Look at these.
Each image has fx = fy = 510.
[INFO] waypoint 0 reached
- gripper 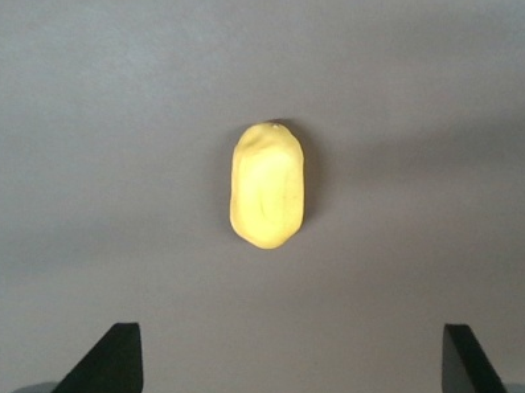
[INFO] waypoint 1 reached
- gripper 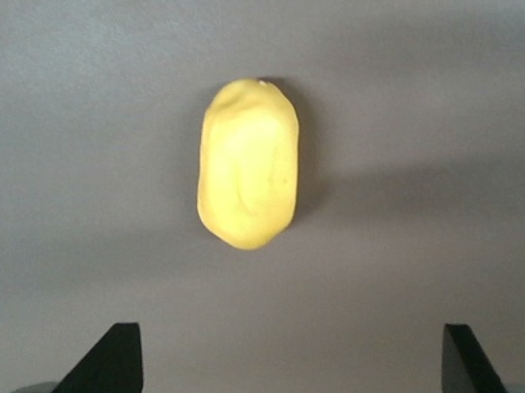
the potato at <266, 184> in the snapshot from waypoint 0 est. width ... 5.2cm
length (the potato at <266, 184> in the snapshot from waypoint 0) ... 9.0cm
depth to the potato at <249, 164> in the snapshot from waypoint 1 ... 25.2cm
